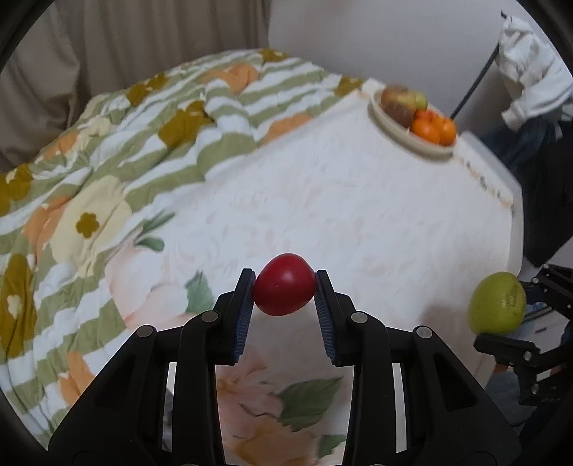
Q1. How much further from the camera does the surface at column 427, row 217 appear to be than the small red fruit located at column 285, row 294?
A1. About 15.3 centimetres.

Q2. What depth does the camera see the surface at column 241, row 188 at?
A2. It's roughly 25.7 centimetres from the lens.

Q3. What's the distance to the surface at column 298, row 81 from the camera position?
A3. That's 75.4 centimetres.

Q4. Taking depth into account, what's the distance between the surface at column 348, row 251 and the small red fruit located at column 285, row 294?
A4. It comes to 14.1 centimetres.

Q5. Find the depth of the surface at column 250, row 249.
A5. I'd say 22.0 centimetres.

Q6. Which one is closer to the lens, the surface at column 412, row 123 or the surface at column 385, row 243, in this image?
A6. Going with the surface at column 385, row 243.

Q7. If I'm looking through this camera, how far away is the surface at column 348, row 251?
A7. About 22.6 centimetres.

Q8. Measure how far the surface at column 427, row 217 and the surface at column 385, row 243 are from each other.
A8. roughly 8.8 centimetres

